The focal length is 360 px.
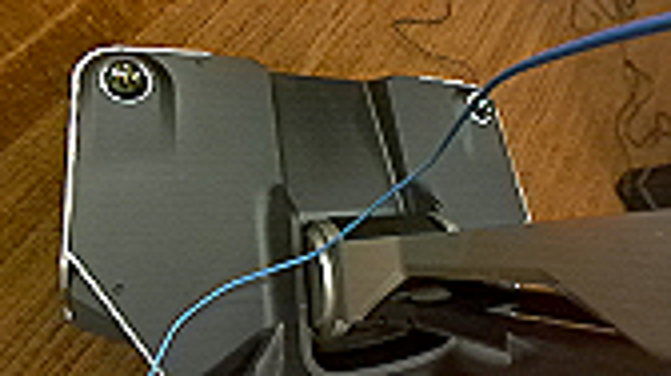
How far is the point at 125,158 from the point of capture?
399 mm

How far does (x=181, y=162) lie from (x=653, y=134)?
1697 mm

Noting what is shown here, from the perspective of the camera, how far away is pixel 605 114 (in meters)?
1.28

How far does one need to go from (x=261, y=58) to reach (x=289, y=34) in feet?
0.32

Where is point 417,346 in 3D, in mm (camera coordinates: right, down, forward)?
(102, 196, 449)

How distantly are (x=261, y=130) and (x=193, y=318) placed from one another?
232 mm

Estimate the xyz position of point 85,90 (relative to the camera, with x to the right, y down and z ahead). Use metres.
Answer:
(-0.275, -0.108, 0.400)

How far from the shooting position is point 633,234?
0.15m

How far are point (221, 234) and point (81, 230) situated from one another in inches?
5.34

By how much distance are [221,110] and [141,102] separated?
8.8 centimetres

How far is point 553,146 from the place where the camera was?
113.8 cm

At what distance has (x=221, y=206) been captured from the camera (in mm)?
419

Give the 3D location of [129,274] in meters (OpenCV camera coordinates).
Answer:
(-0.210, 0.088, 0.370)

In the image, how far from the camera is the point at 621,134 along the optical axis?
1.29m

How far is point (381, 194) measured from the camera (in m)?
0.55

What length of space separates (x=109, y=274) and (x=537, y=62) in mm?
409

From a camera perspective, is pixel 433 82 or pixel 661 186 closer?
pixel 433 82

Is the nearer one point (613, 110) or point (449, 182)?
point (449, 182)

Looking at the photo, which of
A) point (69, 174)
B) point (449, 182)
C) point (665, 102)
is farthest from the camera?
point (665, 102)

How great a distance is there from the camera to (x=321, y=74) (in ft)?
2.83

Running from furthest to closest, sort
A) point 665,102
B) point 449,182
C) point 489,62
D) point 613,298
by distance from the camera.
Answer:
point 665,102 → point 489,62 → point 449,182 → point 613,298

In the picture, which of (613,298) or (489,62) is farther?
(489,62)

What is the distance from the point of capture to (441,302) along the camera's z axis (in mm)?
319
